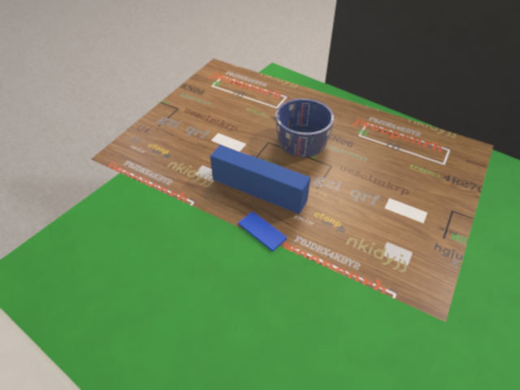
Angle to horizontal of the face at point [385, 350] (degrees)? 0
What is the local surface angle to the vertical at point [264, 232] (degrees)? 90
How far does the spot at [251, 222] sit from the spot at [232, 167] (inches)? 3.7
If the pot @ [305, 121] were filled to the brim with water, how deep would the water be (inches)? 2.3
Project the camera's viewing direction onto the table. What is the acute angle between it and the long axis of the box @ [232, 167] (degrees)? 63
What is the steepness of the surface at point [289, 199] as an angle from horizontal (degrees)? 90
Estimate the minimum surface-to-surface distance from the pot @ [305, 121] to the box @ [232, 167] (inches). 3.3
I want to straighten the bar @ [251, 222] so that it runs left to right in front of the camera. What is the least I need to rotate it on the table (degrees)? 44
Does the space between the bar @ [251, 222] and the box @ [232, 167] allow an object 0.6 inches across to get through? yes
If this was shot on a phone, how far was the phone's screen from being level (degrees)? 42
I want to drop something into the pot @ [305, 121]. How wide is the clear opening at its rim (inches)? 3.8
